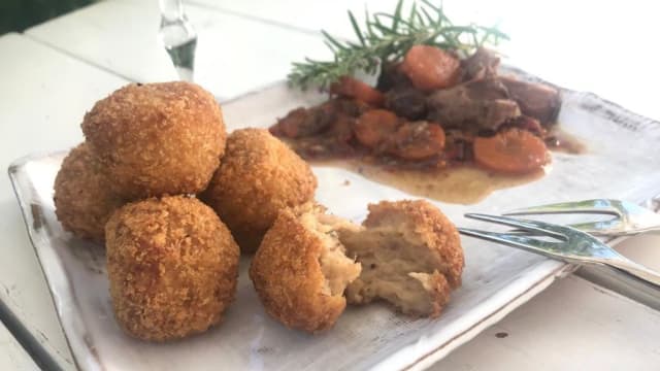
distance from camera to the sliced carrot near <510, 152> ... 49.3 centimeters
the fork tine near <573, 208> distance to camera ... 42.5 centimeters
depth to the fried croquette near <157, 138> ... 39.0 centimeters
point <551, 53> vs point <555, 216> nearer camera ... Point <555, 216>
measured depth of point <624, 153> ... 48.0 centimeters
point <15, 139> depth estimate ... 54.0 centimeters
